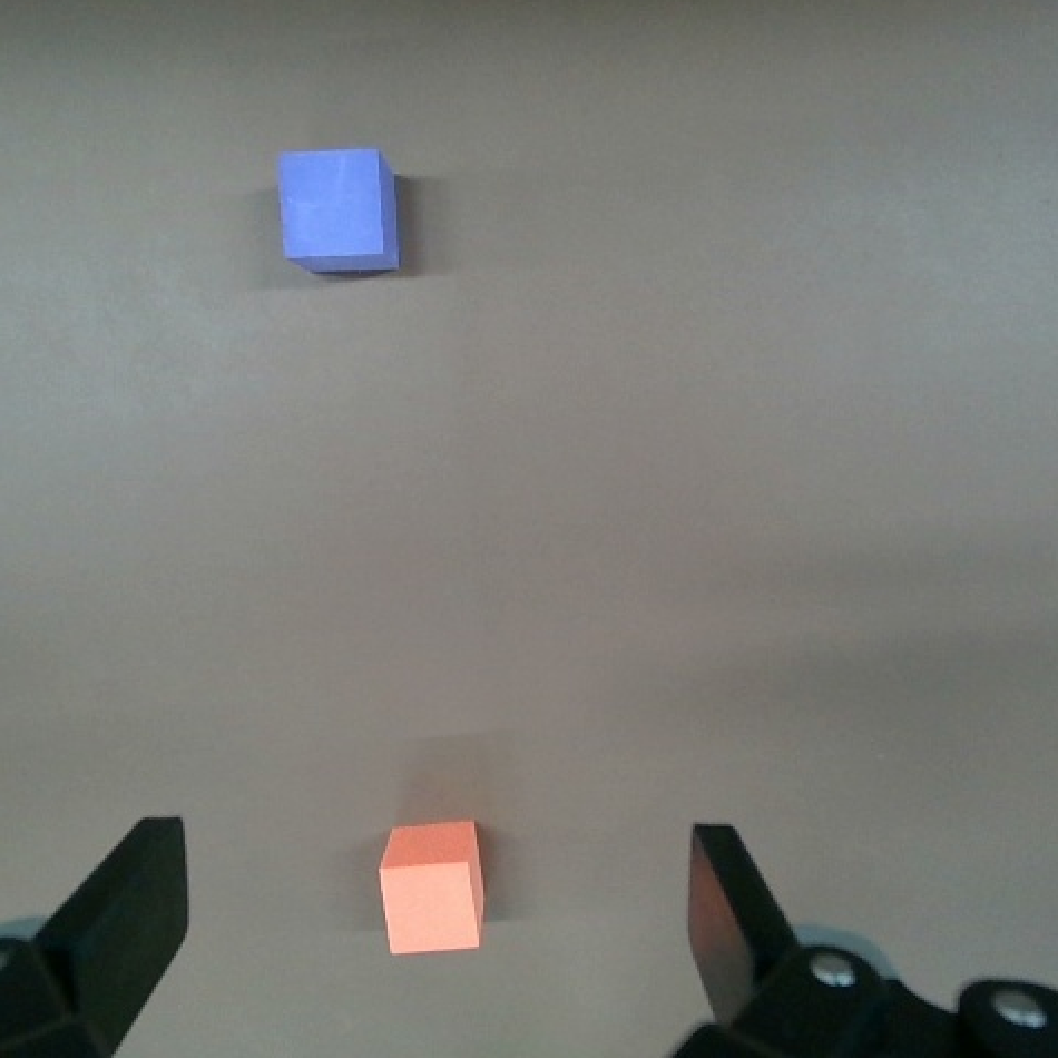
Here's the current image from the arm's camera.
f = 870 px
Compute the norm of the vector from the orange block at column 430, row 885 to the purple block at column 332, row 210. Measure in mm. approximately 434 millimetres
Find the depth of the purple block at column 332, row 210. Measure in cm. approximately 50.5 centimetres
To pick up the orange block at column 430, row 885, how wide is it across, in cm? approximately 7.0 centimetres
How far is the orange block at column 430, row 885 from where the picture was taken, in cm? approximately 57.3 centimetres
